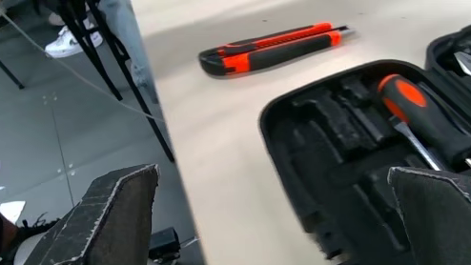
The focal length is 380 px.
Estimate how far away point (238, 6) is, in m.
0.43
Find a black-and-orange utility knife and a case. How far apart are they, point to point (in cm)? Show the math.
Black-and-orange utility knife: at (247, 55), depth ≈ 34.9 cm
Case: at (334, 144), depth ≈ 27.6 cm
Gap in the image plane ≈ 10.6 cm
Depth gap = 34.9 - 27.6 = 7.3 cm
Total distance = √(gap in the image plane² + depth gap²) = √(10.6² + 7.3²) = 12.9 cm
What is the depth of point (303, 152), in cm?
27.9
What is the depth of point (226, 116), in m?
0.32
